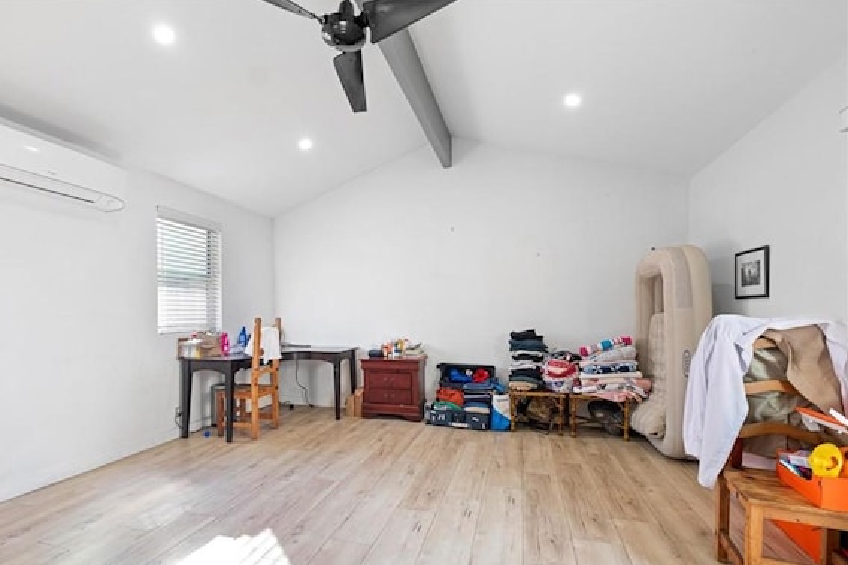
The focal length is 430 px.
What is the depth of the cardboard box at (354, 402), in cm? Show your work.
Endpoints: (357, 388), (355, 417)
Actual size ~ 34.0 cm
Size in pixels = sqrt((357 - 355)**2 + (417 - 388)**2) = 29 px
Depth = focal length * actual size / size in pixels = 430 * 34.0 / 29 = 504.1 cm
